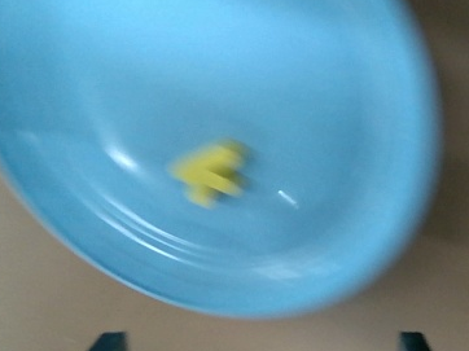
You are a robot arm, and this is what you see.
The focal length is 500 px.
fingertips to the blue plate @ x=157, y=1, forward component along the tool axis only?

3.8 cm ahead.

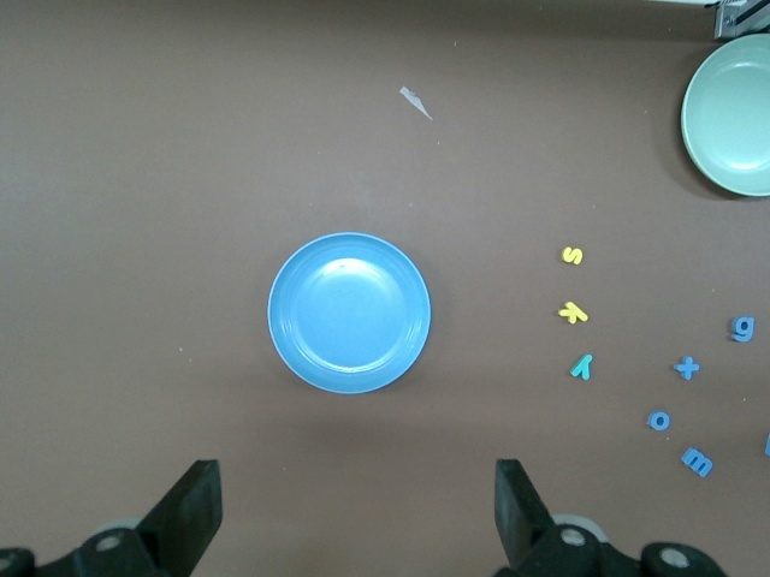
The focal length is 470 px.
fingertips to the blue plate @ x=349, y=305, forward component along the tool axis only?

42.4 cm ahead.

